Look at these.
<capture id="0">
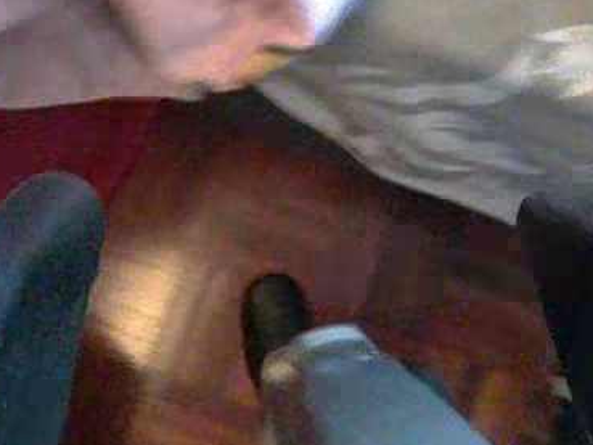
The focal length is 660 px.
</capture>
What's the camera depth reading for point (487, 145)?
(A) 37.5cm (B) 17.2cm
(A) 37.5cm
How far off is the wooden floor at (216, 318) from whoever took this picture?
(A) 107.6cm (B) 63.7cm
(B) 63.7cm
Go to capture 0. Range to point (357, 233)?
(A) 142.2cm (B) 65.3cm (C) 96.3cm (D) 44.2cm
(B) 65.3cm
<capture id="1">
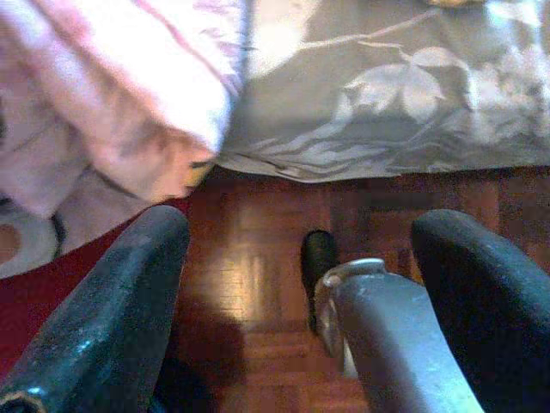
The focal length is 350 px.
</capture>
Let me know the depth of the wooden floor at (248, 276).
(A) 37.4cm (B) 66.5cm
(B) 66.5cm
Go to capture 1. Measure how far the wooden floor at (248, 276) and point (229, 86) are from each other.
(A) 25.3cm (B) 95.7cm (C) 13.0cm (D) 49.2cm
(D) 49.2cm
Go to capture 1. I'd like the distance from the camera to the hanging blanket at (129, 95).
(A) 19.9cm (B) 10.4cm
(A) 19.9cm
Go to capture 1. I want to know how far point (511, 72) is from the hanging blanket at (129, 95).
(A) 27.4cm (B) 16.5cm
(A) 27.4cm
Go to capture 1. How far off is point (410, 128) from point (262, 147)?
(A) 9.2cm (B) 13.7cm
(B) 13.7cm
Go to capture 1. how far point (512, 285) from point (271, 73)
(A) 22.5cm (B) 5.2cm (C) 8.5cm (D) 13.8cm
(A) 22.5cm
